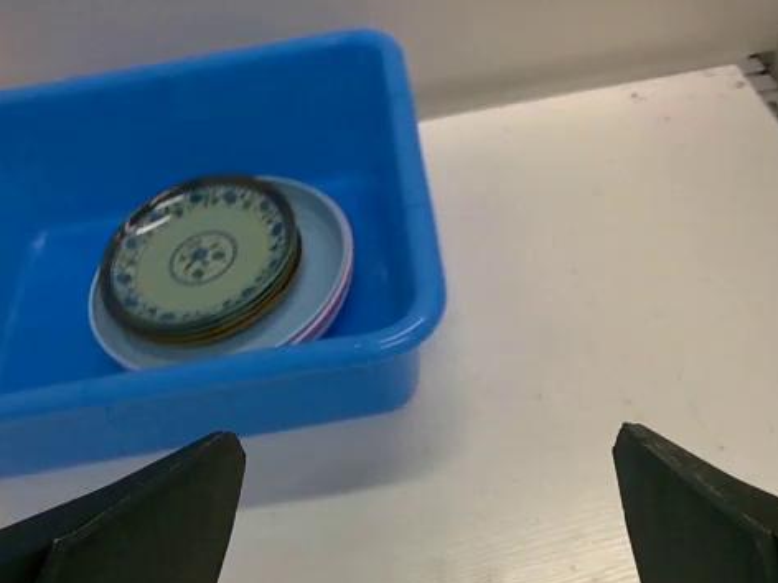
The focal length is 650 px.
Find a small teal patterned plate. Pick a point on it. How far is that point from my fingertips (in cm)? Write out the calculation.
Where the fingertips would meet: at (427, 443), depth ~ 14.9 cm
Small teal patterned plate: at (195, 267), depth ~ 48.7 cm
Ahead = object depth - fingertip depth = 48.7 - 14.9 = 33.8 cm
Right of the fingertips ~ -18.6 cm
Down from the fingertips ~ -8.8 cm
Straight-line distance = sqrt(ahead**2 + right**2 + down**2) = sqrt(33.8**2 + (-18.6)**2 + (-8.8)**2) = 39.6 cm
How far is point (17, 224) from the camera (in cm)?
56.2
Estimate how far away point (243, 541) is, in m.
0.416
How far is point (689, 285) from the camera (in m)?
0.500
